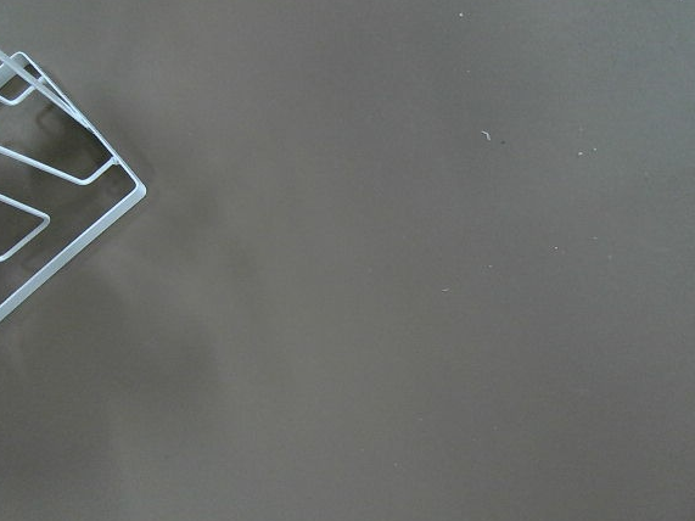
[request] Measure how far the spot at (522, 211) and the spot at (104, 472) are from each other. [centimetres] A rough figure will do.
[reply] 31 centimeters
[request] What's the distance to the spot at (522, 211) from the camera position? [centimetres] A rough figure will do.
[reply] 37 centimeters
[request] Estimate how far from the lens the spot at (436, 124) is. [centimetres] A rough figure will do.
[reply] 38 centimeters
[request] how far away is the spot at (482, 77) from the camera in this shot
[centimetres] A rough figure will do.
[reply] 38 centimeters
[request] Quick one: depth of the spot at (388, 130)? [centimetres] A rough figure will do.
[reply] 38 centimeters
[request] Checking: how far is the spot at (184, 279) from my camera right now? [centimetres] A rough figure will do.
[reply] 37 centimeters
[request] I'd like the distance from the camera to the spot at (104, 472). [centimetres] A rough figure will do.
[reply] 35 centimeters
